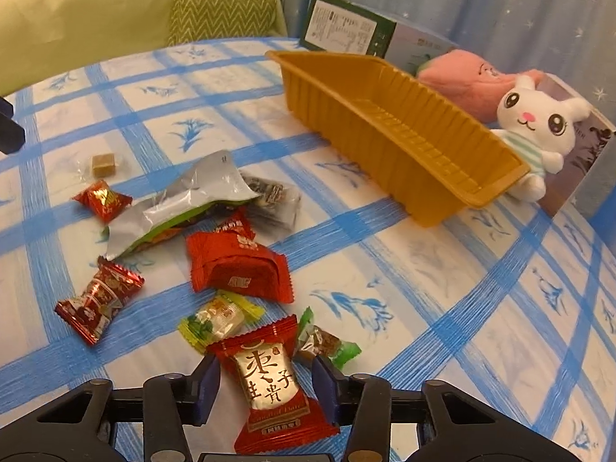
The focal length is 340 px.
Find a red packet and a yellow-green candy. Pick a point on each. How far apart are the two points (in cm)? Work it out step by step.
Red packet: at (237, 262), depth: about 19.3 cm
Yellow-green candy: at (218, 323), depth: about 18.6 cm
Offset across the image: about 3.6 cm
Depth offset = 19.3 - 18.6 = 0.7 cm
Straight-line distance = sqrt(offset across the image^2 + depth offset^2) = sqrt(3.6^2 + 0.7^2) = 3.7 cm
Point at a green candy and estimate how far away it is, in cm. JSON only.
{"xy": [327, 343], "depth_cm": 18.7}
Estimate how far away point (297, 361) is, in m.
0.189
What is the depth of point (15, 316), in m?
0.175
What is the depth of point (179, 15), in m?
0.932
